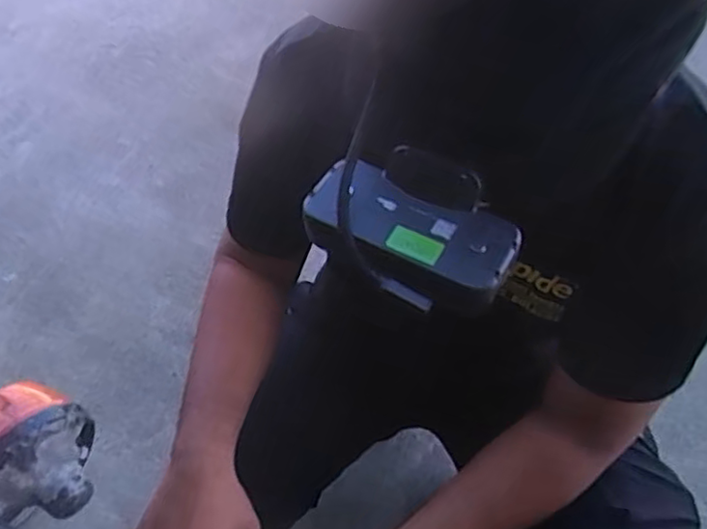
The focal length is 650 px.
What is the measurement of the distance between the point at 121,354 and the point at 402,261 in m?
0.989

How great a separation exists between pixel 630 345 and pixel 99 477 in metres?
0.844

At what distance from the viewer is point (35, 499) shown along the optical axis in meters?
0.373

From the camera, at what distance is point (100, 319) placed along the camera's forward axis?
121.1 cm

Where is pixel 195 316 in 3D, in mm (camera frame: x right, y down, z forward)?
(-295, 97, 1218)

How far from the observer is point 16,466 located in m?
0.361

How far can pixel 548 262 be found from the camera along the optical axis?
54.8 cm

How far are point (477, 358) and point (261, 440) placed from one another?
0.318m

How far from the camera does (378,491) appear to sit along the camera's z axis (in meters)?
1.046

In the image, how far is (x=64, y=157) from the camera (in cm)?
145.2

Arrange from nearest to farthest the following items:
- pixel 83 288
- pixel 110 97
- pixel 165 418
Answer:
pixel 165 418 < pixel 83 288 < pixel 110 97

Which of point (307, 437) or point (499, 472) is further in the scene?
point (307, 437)

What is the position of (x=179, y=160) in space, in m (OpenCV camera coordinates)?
(-0.396, -0.236, 1.481)

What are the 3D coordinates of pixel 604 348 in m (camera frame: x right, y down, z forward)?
(0.218, 0.073, 0.568)

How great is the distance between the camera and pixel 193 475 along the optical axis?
1.923 feet

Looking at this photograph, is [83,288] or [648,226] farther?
[83,288]

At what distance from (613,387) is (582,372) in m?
0.029

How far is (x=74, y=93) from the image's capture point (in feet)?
5.096

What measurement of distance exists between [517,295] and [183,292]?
2.715 feet

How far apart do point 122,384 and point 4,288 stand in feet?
1.011

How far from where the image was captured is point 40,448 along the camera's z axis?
366 mm

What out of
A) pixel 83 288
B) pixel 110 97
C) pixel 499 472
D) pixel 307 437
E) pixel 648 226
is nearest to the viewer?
pixel 648 226

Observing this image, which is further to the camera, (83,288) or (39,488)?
(83,288)
